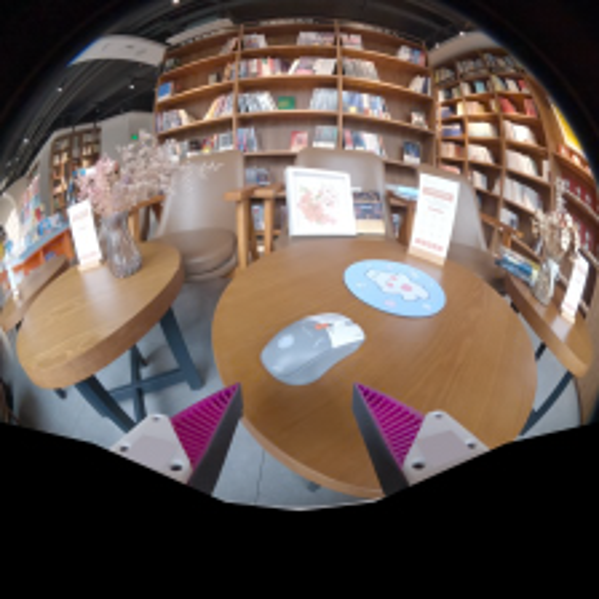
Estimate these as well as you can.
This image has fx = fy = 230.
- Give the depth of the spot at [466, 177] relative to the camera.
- 96.5 cm
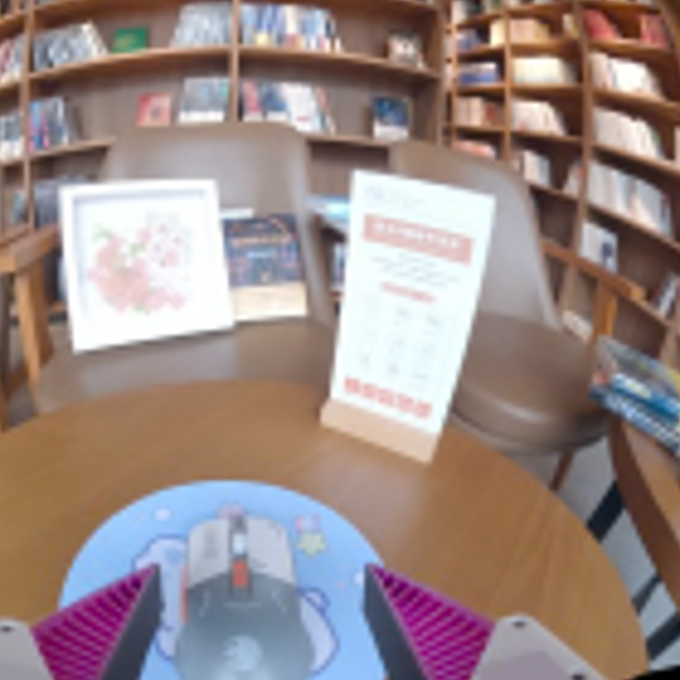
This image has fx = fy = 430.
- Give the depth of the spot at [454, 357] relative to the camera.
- 31.9 cm
